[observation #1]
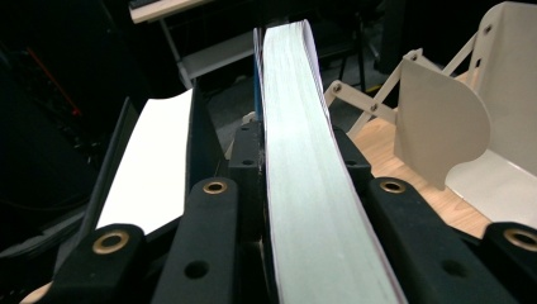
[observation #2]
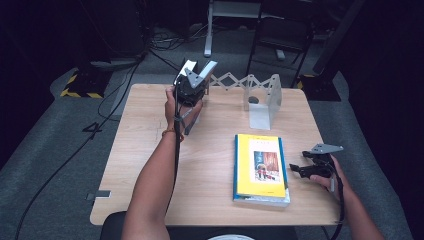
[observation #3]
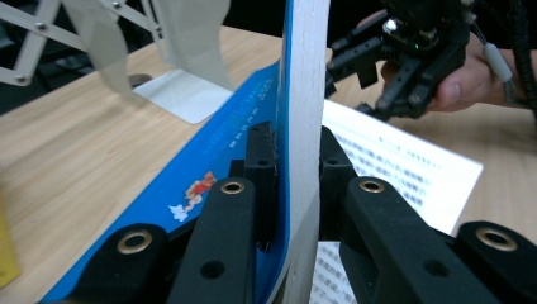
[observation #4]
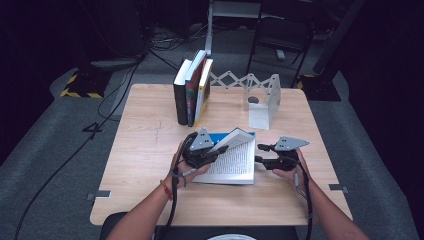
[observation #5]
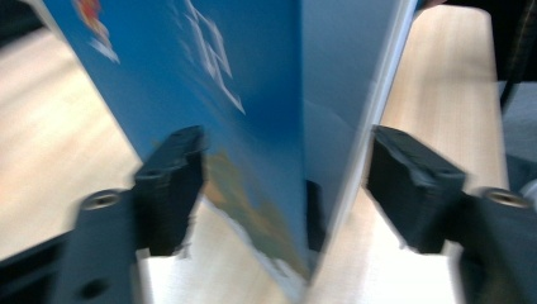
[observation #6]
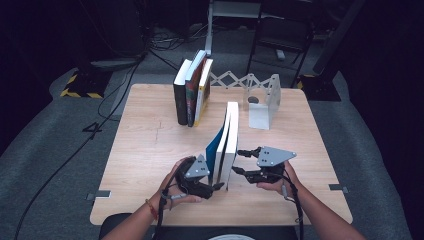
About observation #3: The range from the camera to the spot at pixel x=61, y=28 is 30.1 cm.
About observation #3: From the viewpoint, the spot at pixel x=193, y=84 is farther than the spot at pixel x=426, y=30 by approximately 19.9 cm.
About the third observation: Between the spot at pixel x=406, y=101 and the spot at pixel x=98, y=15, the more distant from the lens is the spot at pixel x=98, y=15.
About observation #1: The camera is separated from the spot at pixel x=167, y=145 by 14.6 cm.
